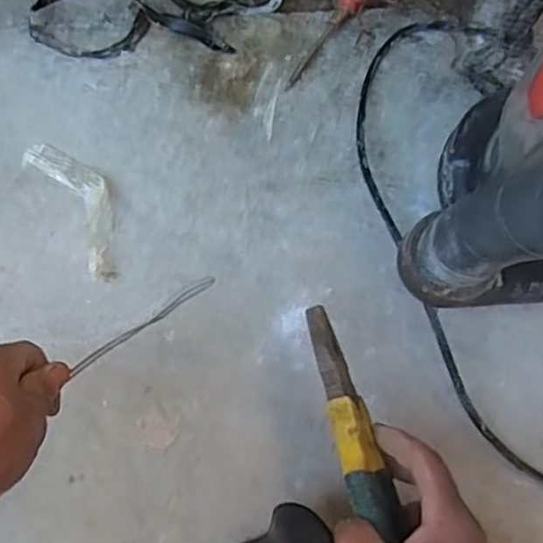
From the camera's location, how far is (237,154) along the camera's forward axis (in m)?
0.567

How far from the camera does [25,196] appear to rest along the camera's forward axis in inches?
21.90

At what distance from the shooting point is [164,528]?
0.512 metres

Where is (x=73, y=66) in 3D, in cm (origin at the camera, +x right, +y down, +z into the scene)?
(-17.2, -17.8, 57.3)

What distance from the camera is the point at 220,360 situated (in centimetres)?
53.7

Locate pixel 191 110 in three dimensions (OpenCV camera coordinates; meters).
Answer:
(-0.069, -0.139, 0.574)

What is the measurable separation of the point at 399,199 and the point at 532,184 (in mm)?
241

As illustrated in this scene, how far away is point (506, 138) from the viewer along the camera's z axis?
426 millimetres

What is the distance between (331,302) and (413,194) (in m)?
0.114

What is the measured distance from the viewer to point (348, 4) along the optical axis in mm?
579

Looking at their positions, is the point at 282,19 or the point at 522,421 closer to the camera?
the point at 522,421

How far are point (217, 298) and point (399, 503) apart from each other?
203 mm

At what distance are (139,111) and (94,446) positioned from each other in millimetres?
275

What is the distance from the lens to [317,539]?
1.304 ft

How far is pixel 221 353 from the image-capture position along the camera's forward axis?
1.764ft

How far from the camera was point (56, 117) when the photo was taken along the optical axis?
1.863ft

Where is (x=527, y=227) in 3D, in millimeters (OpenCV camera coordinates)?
(122, -21, 326)

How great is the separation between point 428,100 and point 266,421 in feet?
0.990

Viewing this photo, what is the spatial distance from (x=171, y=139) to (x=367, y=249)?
190mm

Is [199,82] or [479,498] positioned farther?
[199,82]
